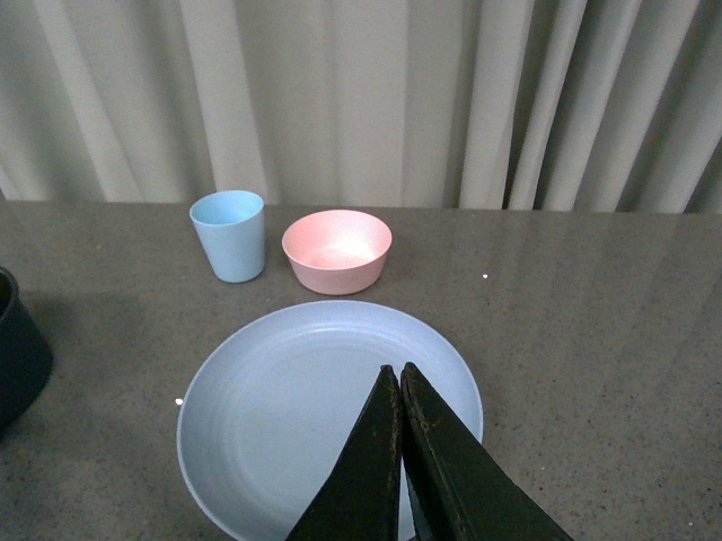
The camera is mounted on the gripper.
Input: The spot at column 161, row 26 is how far from the camera (mm)? A rough figure will do.
Output: 539
Input: Would the spot at column 156, row 309 be farther from the viewpoint than the spot at column 163, row 50? Yes or no?
Output: No
Input: Give me the range from the camera to the spot at column 543, row 182. Measure in mm. A rough figure will do.
Output: 633
Input: What is the depth value of the spot at column 311, row 462 (mm)? A rough figure will do.
Output: 321
Input: which one is more distant the spot at column 421, row 78 or the spot at column 387, row 384
Output: spot at column 421, row 78
Input: The spot at column 311, row 462 from the spot at column 163, row 50, distance (mm)? A rough figure will do.
Output: 521
